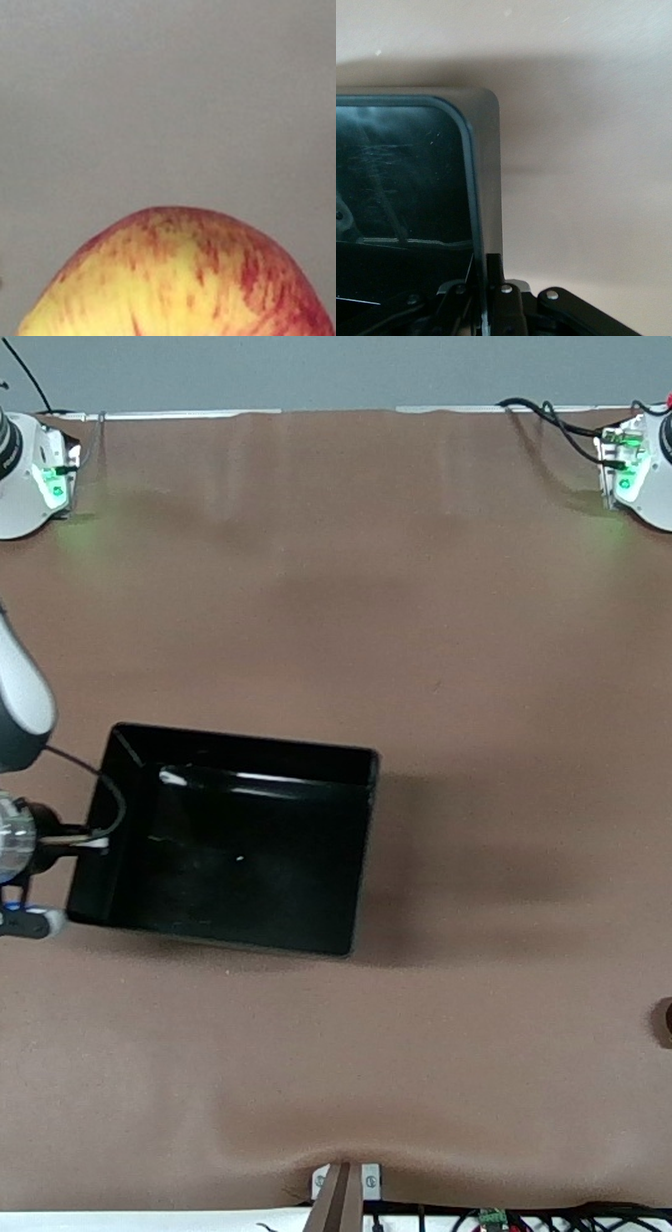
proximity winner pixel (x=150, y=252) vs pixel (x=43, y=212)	pixel (x=150, y=252)
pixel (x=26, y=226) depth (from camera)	45.5 cm
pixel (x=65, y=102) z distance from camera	42.6 cm
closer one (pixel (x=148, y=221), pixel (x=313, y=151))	pixel (x=148, y=221)
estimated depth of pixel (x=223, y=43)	40.0 cm
